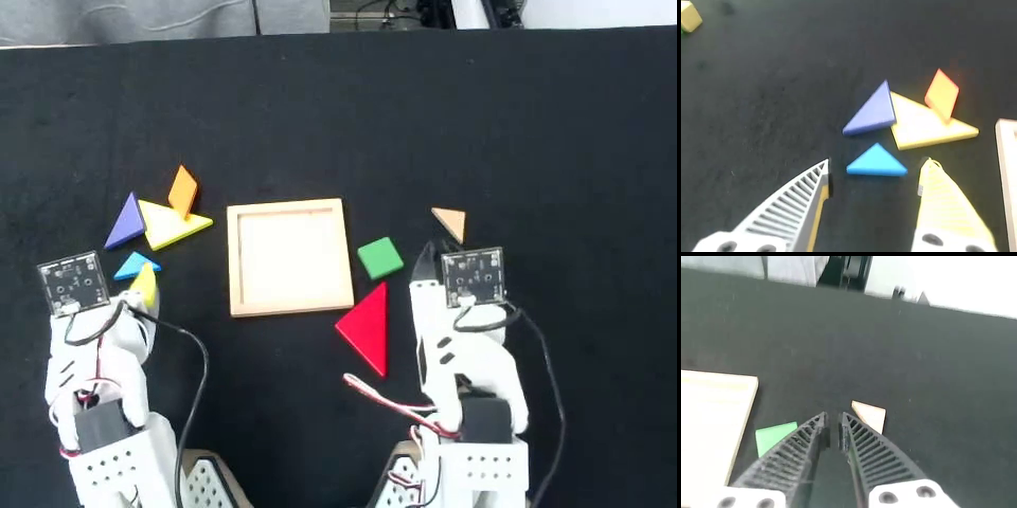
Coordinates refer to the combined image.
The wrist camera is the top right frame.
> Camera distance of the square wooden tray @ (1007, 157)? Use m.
Approximately 0.19 metres.
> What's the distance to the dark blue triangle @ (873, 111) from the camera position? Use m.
0.21 metres.
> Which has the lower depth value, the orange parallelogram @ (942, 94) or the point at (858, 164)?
The point at (858, 164) is the nearer one.
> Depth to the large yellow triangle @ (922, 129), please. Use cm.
That's 20 centimetres.
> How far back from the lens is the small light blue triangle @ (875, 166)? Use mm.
Somewhere near 189 millimetres.
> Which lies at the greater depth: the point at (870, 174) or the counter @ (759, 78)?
My answer is the counter @ (759, 78).
